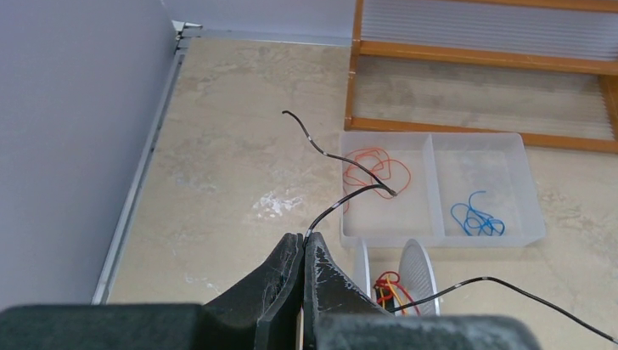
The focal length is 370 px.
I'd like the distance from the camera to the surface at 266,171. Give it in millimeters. 613 millimeters.
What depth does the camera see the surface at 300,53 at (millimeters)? 722 millimeters.
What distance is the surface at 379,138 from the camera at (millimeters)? 588 millimeters.
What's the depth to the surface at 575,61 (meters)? 0.497 meters.
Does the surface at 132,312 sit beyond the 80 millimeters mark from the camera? Nope.
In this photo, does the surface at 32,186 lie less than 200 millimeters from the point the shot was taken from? Nope.
